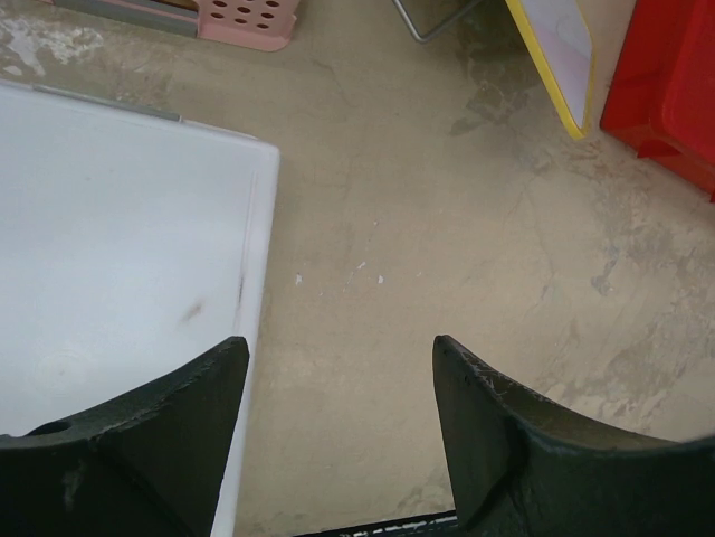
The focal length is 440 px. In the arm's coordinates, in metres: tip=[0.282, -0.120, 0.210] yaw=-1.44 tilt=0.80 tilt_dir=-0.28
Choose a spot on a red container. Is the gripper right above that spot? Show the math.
Red container: at (659, 111)
Where the gripper would land: (249, 276)
Offset right in the picture: about 0.337 m
Offset up in the picture: about 0.138 m
Picture right, in the arm's axes = (cos(yaw), sin(yaw)) = (cos(-1.44), sin(-1.44)) = (0.130, -0.991)
Picture up, in the arm's axes = (-sin(yaw), cos(yaw)) = (0.991, 0.130)
Move = offset right * picture right + offset up * picture up = 0.337 * (0.130, -0.991) + 0.138 * (0.991, 0.130) = (0.181, -0.316) m
Goal = tip + move = (0.282, -0.120) + (0.181, -0.316) = (0.463, -0.436) m
Distance to move = sqrt(0.181^2 + (-0.316)^2) = 0.364 m
Lined up (within 0.02 m)? 0.364 >= 0.02, so no
